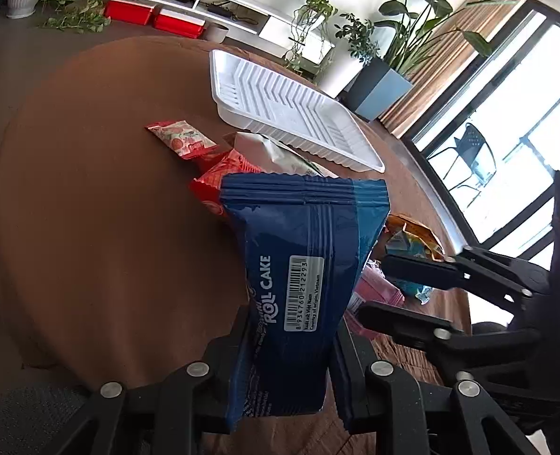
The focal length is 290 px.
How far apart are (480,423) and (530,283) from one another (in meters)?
0.161

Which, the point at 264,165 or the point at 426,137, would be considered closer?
the point at 264,165

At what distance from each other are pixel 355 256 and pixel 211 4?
2.391 m

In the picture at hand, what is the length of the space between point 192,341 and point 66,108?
0.269 metres

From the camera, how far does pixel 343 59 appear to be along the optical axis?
2.032 m

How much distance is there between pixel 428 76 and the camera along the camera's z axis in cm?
230.1

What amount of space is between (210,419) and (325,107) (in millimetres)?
579

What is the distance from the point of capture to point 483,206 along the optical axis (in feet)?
7.380

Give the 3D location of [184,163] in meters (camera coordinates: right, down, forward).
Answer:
(-0.093, -0.063, 0.268)

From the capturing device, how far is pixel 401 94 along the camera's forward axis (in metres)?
2.342

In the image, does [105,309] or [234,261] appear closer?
[105,309]

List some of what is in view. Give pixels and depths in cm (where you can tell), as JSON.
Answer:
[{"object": "grey chair seat", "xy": [28, 427]}, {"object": "blue roll cake packet", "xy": [303, 243], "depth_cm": 9.4}]

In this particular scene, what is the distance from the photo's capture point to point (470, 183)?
2386mm

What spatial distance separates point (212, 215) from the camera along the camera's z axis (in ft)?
0.812

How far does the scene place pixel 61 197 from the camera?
17.7 cm

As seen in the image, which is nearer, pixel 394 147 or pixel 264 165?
pixel 264 165

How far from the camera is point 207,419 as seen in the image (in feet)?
0.206

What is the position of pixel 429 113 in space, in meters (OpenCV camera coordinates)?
(1.585, -1.236, 2.644)
